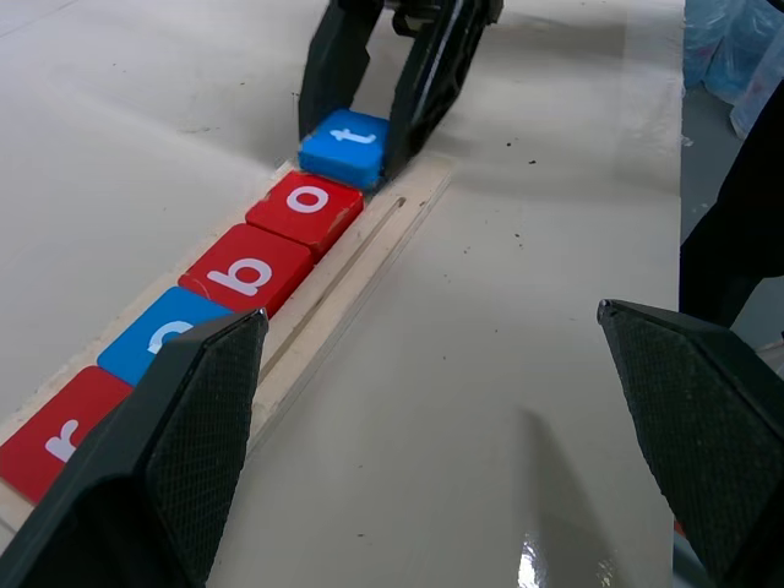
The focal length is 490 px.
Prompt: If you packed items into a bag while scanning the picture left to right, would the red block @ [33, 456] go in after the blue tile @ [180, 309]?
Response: no

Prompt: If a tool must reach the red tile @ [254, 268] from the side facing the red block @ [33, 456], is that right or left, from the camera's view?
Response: left

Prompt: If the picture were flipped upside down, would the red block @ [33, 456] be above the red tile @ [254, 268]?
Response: yes

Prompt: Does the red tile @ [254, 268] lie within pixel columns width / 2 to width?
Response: no

